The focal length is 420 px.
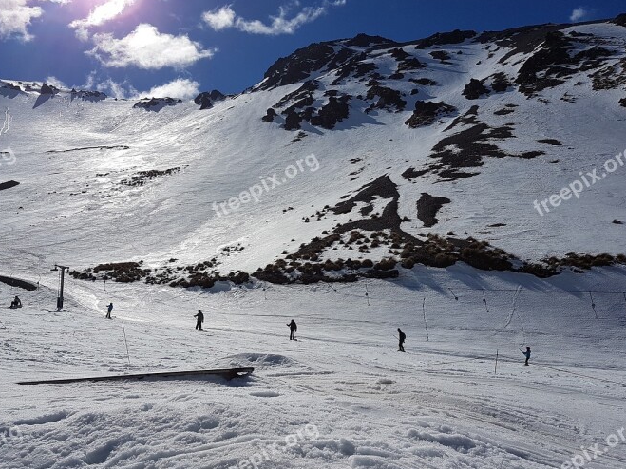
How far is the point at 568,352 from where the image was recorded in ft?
66.4

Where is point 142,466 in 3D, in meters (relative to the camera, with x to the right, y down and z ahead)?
(-1.97, 2.67, 4.82)

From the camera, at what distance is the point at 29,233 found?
5193 cm

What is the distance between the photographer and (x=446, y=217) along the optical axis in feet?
120

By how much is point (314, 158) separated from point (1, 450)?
73900 mm

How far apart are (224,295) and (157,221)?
99.0 ft

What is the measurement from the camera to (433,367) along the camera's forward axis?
48.8 feet

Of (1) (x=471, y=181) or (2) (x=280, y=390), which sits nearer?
(2) (x=280, y=390)

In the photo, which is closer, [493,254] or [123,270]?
[493,254]

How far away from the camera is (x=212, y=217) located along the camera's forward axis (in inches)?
2224

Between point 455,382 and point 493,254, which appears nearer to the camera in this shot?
point 455,382

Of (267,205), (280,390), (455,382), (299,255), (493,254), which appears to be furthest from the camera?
(267,205)

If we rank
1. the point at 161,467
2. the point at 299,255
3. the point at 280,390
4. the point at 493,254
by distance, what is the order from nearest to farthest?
the point at 161,467 < the point at 280,390 < the point at 493,254 < the point at 299,255

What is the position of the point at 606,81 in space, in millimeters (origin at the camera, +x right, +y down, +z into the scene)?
(47980, -25240, 69927)

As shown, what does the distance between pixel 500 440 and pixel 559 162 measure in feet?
153

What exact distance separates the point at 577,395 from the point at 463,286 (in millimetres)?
14670

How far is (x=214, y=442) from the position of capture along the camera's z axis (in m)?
5.37

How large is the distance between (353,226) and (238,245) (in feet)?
40.4

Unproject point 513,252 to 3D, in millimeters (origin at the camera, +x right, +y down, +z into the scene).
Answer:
(13586, 1150, 29209)

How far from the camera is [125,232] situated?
175 ft

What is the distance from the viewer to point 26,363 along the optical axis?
35.2ft

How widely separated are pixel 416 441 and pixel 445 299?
20.8m

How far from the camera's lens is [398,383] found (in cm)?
1078
